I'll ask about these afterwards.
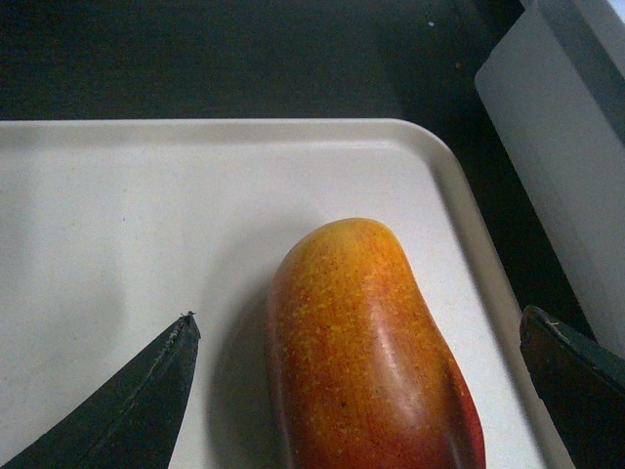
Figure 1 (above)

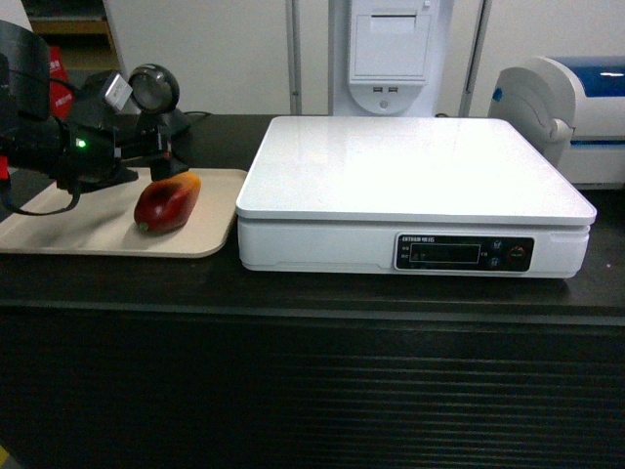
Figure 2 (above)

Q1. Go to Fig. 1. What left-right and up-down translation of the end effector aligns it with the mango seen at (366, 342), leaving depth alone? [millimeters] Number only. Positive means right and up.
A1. [3, -3]

